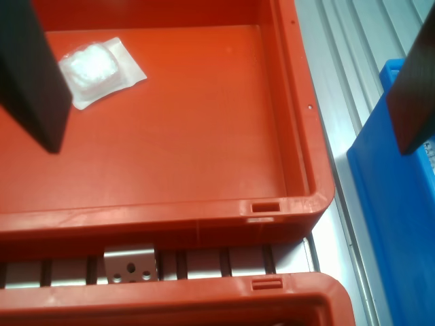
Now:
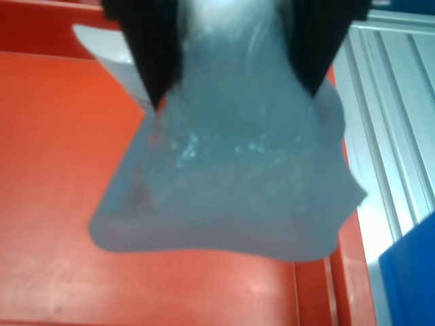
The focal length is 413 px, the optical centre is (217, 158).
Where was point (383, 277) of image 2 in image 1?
[349, 165]
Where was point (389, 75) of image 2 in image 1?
[351, 10]
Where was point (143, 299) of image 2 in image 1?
[173, 198]
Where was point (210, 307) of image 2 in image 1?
[222, 199]
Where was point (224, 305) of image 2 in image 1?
[232, 196]
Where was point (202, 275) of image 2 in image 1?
[214, 178]
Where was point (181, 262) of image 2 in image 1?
[197, 172]
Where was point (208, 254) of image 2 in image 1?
[216, 164]
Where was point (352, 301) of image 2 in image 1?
[315, 169]
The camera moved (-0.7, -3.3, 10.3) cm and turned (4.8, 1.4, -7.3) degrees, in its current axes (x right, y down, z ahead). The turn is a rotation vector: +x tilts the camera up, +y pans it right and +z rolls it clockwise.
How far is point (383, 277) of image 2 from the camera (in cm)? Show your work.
In image 1: (349, 165)
Lens distortion: small
With the camera's turn undone = (349, 165) rotated by (-4.8, -1.4, 7.3) degrees = (335, 216)
Shift in y = 216 − 277 = -61 px
Pixels from centre = 216 − 158 = 58 px
Depth = (focal length × move down − pixels from centre × move ahead) ÷ shift = (413 × (-3.3) − 58 × 10.3) ÷ (-61) = (-1362.9 − 597.4) ÷ (-61) = -1960.3 ÷ (-61) = 32.1 cm
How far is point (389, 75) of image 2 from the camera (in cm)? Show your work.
In image 1: (351, 10)
Lens distortion: small
With the camera's turn undone = (351, 10) rotated by (-4.8, -1.4, 7.3) degrees = (352, 66)
Shift in x = 352 − 389 = -37 px
Pixels from centre = 352 − 217 = 135 px
Depth = (focal length × move right − pixels from centre × move ahead) ÷ shift = (413 × (-0.7) − 135 × 10.3) ÷ (-37) = (-289.1 − 1390.5) ÷ (-37) = -1679.6 ÷ (-37) = 45.4 cm
